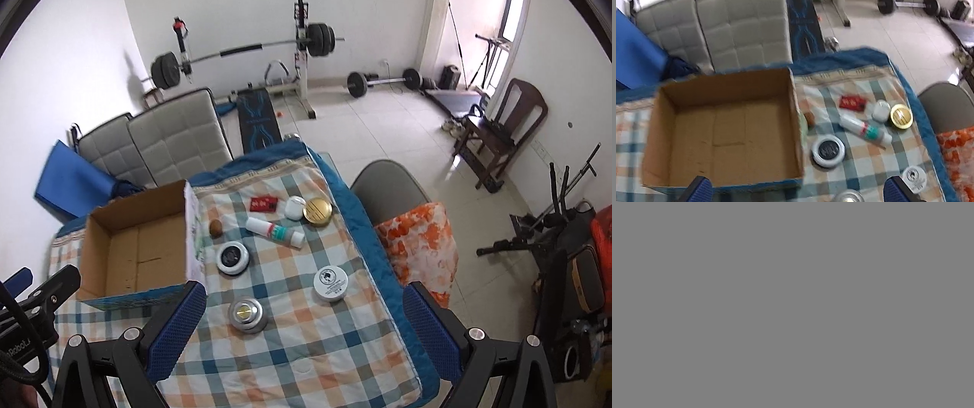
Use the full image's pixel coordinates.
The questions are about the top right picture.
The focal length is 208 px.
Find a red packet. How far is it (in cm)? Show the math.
Position in the image: (852, 103)
Edges: (839, 99), (865, 105)
Apparent span = √((865 − 839)² + (105 − 99)²) = 27 px
Physical span ≈ 7.0 cm
Distance from the camera = focal length × physical span ÷ apparent span = 208 × 7.0 ÷ 27 = 53.9 cm
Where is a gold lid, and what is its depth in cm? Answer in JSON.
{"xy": [901, 116], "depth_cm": 48.3}
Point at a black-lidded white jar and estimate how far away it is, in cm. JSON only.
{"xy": [827, 152], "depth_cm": 44.3}
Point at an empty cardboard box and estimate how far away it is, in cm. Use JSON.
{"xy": [725, 130], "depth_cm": 48.0}
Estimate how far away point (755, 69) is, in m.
0.445
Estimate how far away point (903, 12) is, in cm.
209.4
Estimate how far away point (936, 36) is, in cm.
190.8
